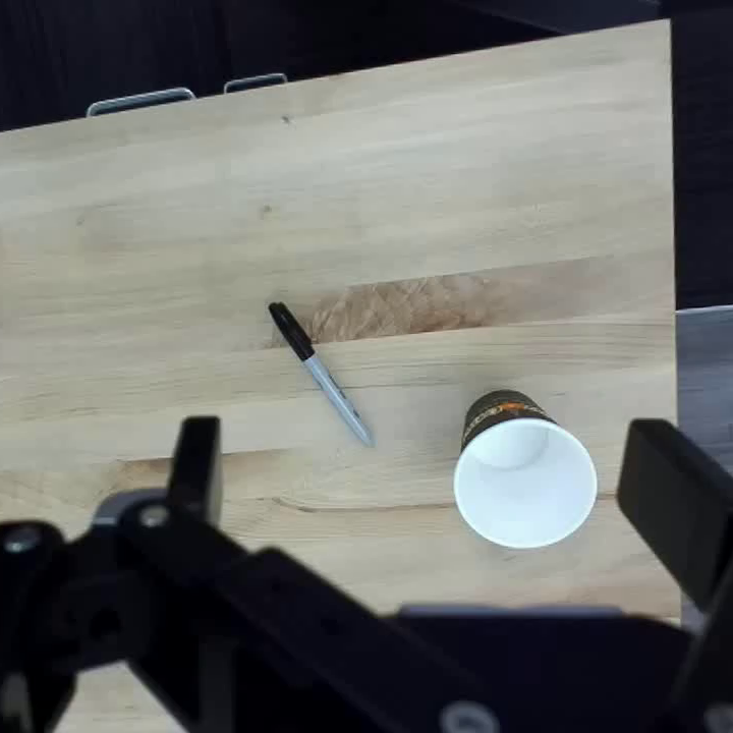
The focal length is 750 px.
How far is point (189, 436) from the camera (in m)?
0.145
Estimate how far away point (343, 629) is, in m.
0.085
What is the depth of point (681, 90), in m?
1.238
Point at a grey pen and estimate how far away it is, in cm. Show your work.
Position in the image: (300, 342)
Opposite edges: (273, 303), (372, 445)
Size in the image = √((372 − 273)² + (445 − 303)²) = 173 px
True size ≈ 13.8 cm
Depth = focal length × true size / size in the image = 750 × 13.8 / 173 = 59.8 cm
